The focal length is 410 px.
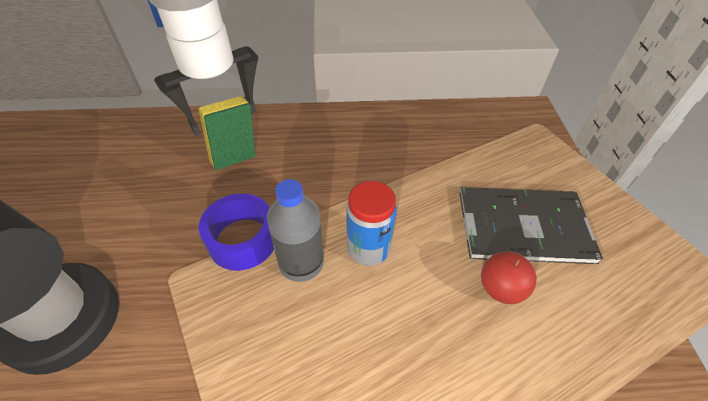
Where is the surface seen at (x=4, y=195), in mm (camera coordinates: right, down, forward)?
(-551, -7, 646)

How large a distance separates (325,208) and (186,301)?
23.4 centimetres

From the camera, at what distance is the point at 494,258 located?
1.709 feet

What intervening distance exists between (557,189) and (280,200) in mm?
465

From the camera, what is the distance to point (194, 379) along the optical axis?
47.7 centimetres

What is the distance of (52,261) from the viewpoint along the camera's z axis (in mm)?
408

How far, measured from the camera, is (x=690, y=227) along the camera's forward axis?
1.625m

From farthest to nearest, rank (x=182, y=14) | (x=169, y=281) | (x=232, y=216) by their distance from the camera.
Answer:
(x=232, y=216) → (x=169, y=281) → (x=182, y=14)

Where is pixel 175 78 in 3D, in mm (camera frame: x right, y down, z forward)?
(-231, -159, 531)

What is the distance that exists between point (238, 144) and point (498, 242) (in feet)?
1.402

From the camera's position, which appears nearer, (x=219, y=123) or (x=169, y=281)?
(x=169, y=281)

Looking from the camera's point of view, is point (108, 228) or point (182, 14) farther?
point (108, 228)

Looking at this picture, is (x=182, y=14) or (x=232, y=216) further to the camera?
(x=232, y=216)

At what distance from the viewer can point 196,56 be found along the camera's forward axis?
19.68 inches

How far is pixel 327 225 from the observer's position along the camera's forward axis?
2.018 ft

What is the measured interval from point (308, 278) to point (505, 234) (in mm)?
289

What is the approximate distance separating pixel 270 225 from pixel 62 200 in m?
0.396

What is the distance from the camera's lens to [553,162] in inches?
27.71

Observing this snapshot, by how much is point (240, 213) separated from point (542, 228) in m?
0.445

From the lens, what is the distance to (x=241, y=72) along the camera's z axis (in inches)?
23.02

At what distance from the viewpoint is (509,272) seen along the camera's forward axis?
50.0cm

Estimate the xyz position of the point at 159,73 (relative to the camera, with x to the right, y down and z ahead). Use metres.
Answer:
(-1.063, -0.690, 2.235)

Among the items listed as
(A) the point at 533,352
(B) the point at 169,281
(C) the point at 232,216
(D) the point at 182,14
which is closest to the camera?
(D) the point at 182,14
